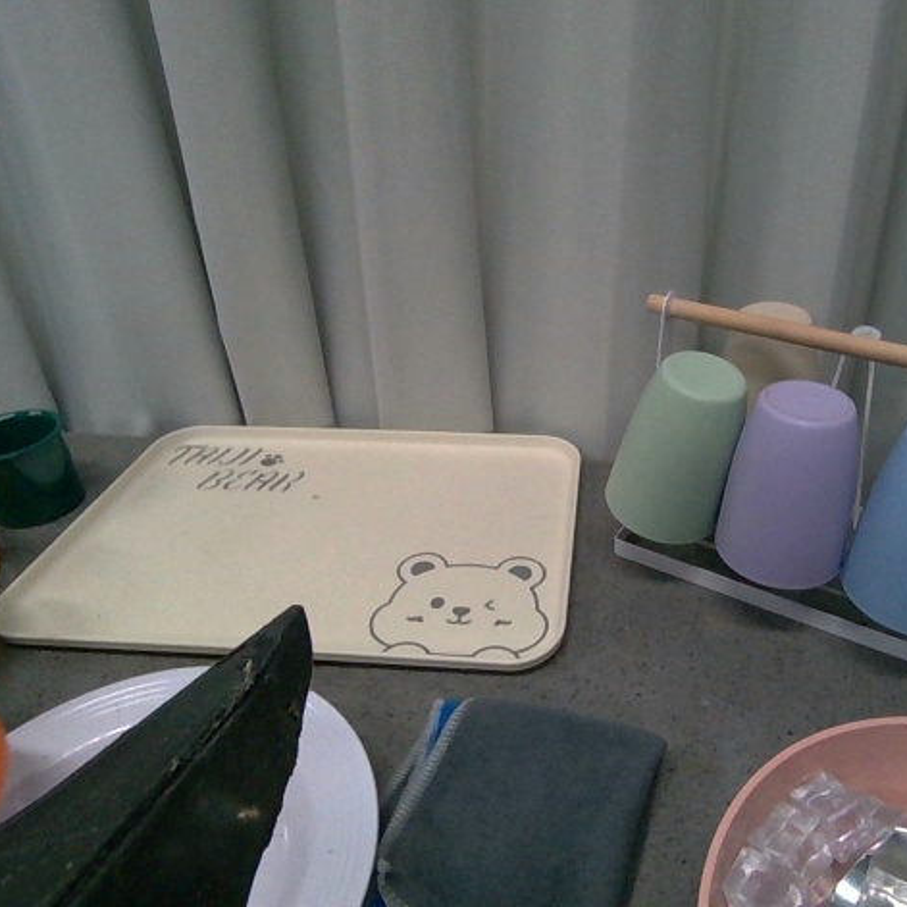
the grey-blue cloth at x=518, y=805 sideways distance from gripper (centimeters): left 2.3
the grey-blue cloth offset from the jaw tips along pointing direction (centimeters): 15.9
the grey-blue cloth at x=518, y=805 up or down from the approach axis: down
